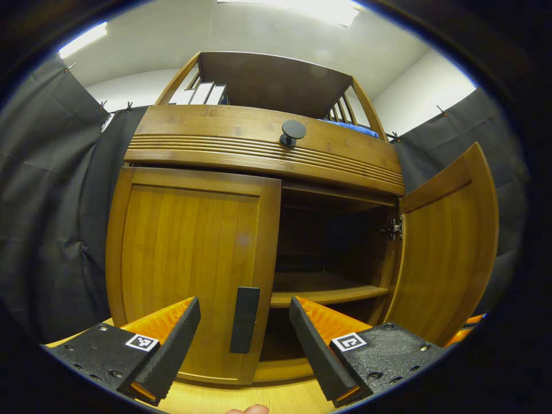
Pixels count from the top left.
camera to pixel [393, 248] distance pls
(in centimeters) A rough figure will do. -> It's roughly 34 centimeters from the lens.
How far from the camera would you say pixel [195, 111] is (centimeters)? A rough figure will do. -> 28 centimeters, roughly.
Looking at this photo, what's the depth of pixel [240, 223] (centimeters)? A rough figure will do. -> Approximately 27 centimeters.
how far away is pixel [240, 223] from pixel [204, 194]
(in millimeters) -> It comes to 76 millimeters.
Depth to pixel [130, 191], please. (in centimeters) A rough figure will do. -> Maybe 23 centimeters.
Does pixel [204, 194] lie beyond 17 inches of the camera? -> No
